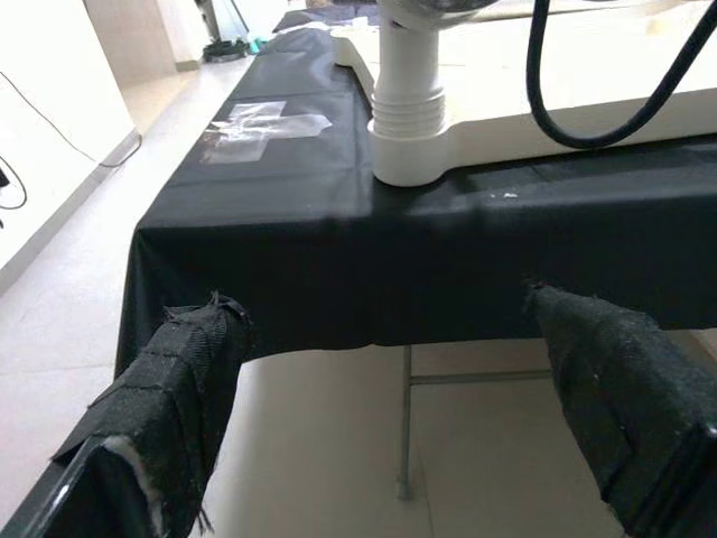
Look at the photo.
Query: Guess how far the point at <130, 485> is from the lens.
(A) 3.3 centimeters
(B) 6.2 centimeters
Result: B
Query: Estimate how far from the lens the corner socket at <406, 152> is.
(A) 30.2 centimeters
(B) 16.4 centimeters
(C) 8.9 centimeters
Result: A
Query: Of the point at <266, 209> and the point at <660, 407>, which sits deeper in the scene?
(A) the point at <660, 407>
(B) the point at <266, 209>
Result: B
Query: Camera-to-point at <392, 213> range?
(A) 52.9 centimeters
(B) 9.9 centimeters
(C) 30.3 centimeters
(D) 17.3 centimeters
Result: C
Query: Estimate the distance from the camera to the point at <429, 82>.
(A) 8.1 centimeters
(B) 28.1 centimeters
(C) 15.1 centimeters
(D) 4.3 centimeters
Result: B
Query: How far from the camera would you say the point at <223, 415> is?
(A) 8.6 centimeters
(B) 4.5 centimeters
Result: A
